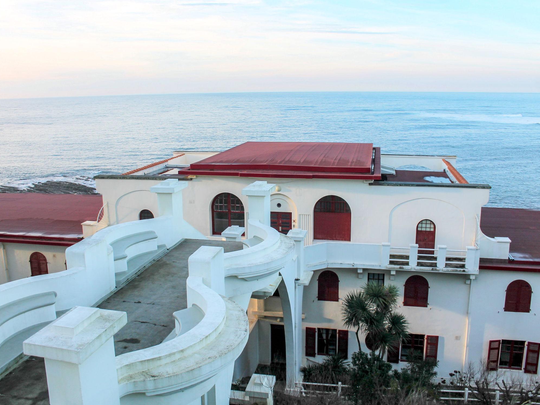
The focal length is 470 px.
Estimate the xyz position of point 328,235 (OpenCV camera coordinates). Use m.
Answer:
(2.67, 1.51, 21.77)

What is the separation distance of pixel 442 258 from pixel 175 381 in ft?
52.0

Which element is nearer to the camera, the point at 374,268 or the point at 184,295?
the point at 184,295

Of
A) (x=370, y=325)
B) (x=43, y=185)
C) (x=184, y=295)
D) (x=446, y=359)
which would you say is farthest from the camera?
(x=43, y=185)

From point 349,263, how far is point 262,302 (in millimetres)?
4695

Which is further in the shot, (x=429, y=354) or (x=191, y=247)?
(x=429, y=354)

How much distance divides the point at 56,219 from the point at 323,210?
15.0 meters

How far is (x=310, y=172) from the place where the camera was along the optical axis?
70.0ft

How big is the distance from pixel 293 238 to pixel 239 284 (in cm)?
716

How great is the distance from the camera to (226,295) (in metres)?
10.9

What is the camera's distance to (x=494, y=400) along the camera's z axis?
18.5m

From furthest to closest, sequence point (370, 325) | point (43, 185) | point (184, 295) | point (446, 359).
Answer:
point (43, 185) → point (446, 359) → point (370, 325) → point (184, 295)

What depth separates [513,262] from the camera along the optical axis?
788 inches

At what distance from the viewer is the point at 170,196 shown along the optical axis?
46.2 ft

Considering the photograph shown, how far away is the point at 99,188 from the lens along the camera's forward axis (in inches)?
921

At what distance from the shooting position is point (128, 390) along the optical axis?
6369mm

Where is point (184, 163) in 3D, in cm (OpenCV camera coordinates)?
(-561, -255, 3121)

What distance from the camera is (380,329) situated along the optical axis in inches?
717

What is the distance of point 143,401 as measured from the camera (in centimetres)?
672

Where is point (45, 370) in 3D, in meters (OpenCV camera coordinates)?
(-3.55, 2.64, 7.47)

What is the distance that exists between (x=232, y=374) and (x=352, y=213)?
40.6 ft

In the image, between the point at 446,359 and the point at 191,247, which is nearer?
the point at 191,247

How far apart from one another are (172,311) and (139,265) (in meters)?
2.90
